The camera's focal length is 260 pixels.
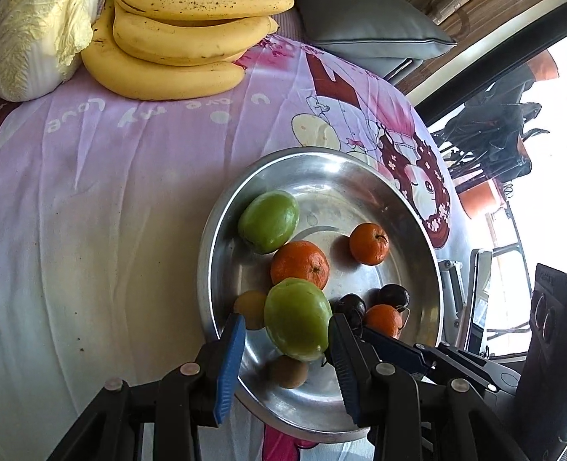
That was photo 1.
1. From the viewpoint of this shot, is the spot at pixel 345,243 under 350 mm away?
Yep
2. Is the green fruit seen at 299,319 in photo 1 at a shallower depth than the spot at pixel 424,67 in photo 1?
Yep
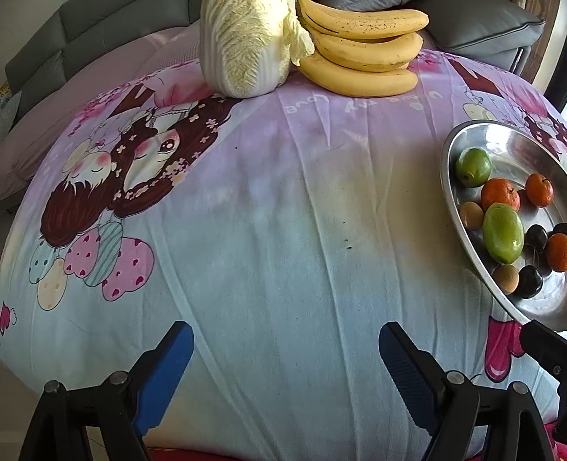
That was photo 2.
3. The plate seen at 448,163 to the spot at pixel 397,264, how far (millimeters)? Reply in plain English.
approx 101 mm
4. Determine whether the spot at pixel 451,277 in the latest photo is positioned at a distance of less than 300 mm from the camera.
Yep
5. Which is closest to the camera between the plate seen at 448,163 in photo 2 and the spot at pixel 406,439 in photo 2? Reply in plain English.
It looks like the spot at pixel 406,439 in photo 2 is nearer.
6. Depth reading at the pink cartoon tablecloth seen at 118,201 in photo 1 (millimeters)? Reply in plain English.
Approximately 152 mm.
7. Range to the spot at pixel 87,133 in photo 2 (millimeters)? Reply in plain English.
About 334 mm from the camera.
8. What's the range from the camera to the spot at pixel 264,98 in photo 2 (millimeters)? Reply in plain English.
It's roughly 295 mm from the lens.
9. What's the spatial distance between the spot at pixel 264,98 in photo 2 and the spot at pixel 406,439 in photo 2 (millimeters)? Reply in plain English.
Roughly 368 mm in a straight line.
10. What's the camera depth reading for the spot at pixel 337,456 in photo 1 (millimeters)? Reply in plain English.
Approximately 146 mm.
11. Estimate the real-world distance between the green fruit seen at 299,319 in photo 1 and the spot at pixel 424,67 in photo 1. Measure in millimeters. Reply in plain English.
722 mm or so.
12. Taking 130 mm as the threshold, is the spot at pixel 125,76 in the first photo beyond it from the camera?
Yep
